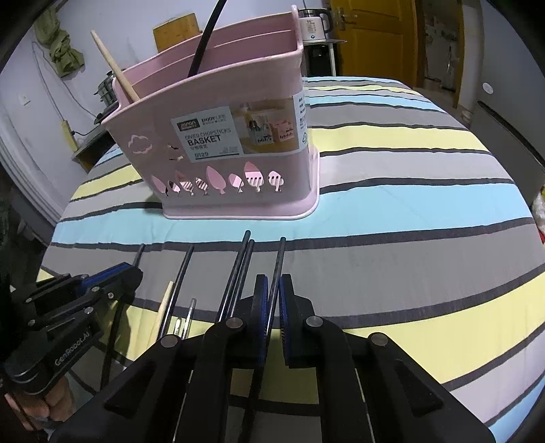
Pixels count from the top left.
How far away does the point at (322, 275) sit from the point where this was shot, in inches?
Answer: 5
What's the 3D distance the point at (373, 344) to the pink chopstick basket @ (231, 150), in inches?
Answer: 5
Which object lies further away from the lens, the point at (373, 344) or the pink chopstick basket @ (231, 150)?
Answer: pink chopstick basket @ (231, 150)
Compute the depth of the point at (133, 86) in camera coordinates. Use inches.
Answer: 5
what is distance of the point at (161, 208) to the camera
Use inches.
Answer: 7
